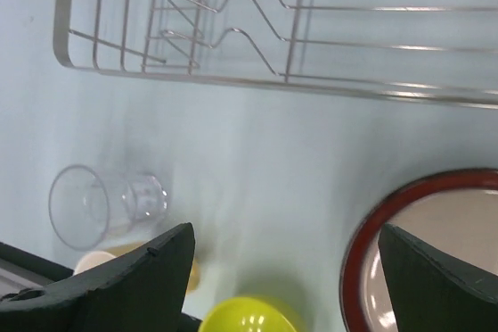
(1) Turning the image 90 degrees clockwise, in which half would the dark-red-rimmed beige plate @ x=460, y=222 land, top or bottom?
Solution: Bottom.
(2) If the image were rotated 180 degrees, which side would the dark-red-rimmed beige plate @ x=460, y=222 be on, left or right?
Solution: Left.
